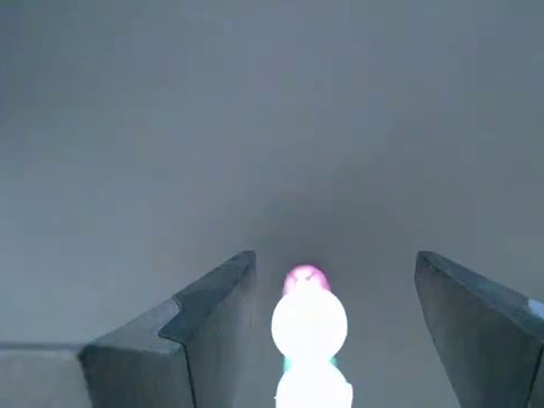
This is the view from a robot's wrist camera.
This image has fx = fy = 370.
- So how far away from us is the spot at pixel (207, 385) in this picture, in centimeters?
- About 6.9 cm from the camera.
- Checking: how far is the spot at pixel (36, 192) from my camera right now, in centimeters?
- It's about 19.9 cm away.
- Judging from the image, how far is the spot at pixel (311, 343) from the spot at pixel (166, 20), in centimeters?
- Roughly 17.5 cm.
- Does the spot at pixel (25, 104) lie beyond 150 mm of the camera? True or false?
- True
